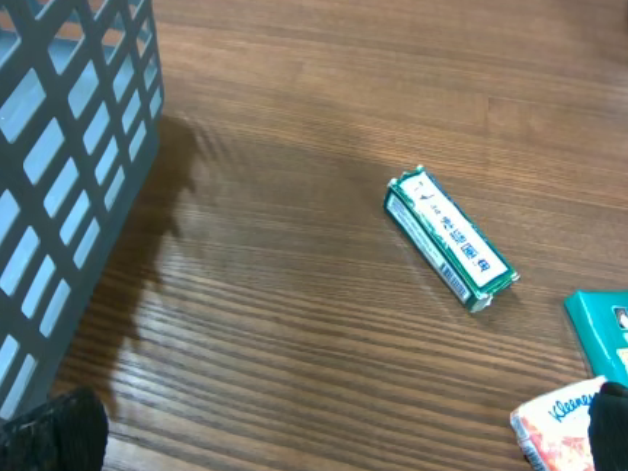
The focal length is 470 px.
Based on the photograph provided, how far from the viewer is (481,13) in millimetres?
472

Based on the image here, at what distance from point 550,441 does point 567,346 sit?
0.240 feet

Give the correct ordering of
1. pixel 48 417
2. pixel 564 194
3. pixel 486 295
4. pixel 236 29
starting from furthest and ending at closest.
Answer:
pixel 236 29
pixel 564 194
pixel 486 295
pixel 48 417

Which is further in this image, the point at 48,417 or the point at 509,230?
the point at 509,230

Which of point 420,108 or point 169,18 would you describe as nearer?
point 420,108

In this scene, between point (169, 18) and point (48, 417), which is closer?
point (48, 417)

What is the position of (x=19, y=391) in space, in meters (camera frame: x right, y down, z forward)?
(-0.126, 0.067, 0.210)

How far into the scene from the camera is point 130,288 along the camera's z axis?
0.945 ft

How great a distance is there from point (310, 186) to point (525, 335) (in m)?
0.173

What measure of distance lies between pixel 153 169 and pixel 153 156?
1.6cm

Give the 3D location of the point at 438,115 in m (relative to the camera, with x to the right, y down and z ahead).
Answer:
(0.103, -0.099, 0.384)

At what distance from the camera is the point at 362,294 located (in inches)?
11.46

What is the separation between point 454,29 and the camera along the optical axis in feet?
1.487

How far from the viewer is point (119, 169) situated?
0.270 meters

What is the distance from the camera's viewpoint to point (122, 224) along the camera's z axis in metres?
0.313

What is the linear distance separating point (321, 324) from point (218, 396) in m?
0.069

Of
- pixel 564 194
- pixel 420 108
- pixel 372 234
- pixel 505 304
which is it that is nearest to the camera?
pixel 505 304

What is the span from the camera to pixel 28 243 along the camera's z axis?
0.676 ft

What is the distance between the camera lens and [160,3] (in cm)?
45.2

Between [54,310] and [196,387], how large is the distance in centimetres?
8.0

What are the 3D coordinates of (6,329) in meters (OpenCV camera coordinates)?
(-0.119, 0.036, 0.190)

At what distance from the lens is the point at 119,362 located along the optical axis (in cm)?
26.4

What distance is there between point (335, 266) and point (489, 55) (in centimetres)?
27.6
